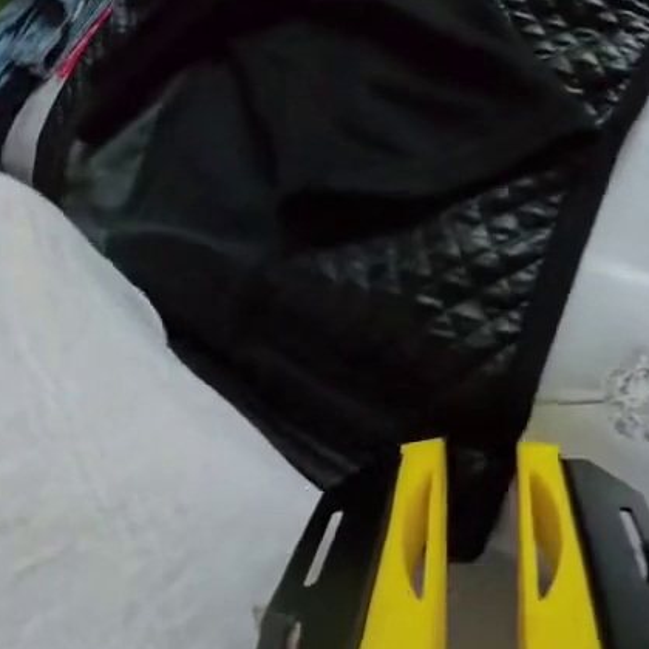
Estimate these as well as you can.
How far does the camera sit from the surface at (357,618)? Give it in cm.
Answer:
Roughly 6.2 cm from the viewpoint.
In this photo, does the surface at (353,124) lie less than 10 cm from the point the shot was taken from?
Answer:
no
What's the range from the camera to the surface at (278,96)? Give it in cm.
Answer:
Roughly 21.6 cm.
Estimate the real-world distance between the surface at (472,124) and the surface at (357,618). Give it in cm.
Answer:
Around 17.6 cm.
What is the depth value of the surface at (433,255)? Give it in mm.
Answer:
I'd estimate 163 mm.
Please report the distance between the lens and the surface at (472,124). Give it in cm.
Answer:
About 16.7 cm from the camera.
